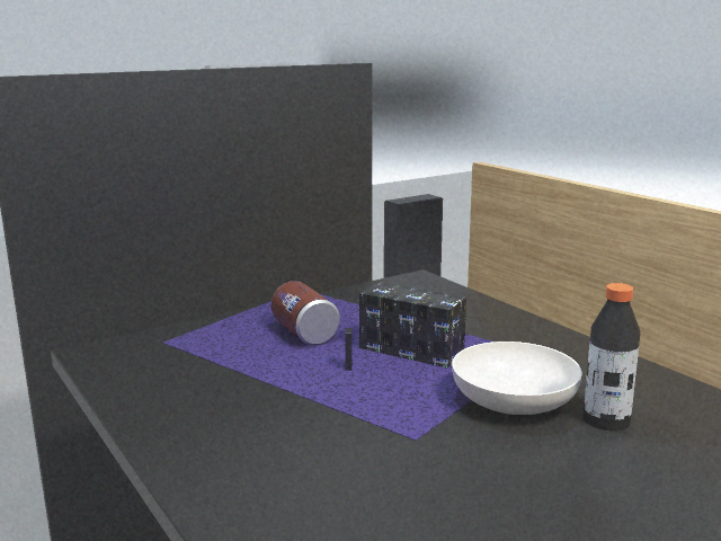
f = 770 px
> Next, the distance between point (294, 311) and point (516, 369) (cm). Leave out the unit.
34.1
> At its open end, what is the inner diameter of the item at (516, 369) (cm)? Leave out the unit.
16.0
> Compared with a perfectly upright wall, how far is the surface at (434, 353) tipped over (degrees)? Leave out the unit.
0
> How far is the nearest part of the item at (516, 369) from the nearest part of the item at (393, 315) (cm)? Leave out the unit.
4.0
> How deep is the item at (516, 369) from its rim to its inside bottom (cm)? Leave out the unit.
4.5
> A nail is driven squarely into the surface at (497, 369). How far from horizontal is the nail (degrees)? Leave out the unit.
52
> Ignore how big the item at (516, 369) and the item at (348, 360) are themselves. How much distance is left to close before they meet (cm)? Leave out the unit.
15.1
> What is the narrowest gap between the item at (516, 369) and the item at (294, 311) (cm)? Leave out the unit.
22.4
